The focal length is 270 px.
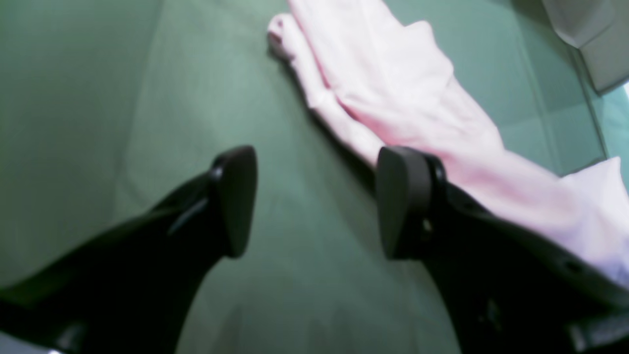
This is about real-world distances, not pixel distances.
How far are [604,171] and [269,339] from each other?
50.4cm

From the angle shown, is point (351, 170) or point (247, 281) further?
point (351, 170)

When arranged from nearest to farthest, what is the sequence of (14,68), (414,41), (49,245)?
(49,245), (14,68), (414,41)

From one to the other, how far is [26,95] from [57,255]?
128 millimetres

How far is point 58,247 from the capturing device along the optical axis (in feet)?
0.564

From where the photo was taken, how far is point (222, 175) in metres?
0.081

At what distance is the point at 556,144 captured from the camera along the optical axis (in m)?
0.378

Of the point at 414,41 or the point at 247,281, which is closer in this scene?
the point at 247,281

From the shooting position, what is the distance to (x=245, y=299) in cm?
19.2

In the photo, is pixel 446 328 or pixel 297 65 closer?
pixel 446 328

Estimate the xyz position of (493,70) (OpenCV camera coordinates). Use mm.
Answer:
(257, -163, 393)

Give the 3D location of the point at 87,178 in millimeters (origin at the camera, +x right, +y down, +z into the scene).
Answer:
(-167, -1, 191)

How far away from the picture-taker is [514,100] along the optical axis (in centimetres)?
38.5

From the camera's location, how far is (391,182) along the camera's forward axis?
9.7cm

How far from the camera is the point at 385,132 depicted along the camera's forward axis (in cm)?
25.8

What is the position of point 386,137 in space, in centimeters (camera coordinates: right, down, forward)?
(6.5, -4.1, 25.9)

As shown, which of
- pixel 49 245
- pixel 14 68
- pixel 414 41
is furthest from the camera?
pixel 414 41

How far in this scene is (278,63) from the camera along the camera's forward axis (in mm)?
274

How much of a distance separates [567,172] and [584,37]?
0.323 meters

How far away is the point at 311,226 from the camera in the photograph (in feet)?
0.737

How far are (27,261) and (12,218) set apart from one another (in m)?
0.031

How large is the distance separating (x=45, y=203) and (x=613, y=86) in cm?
76.8

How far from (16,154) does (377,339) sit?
11.64 inches
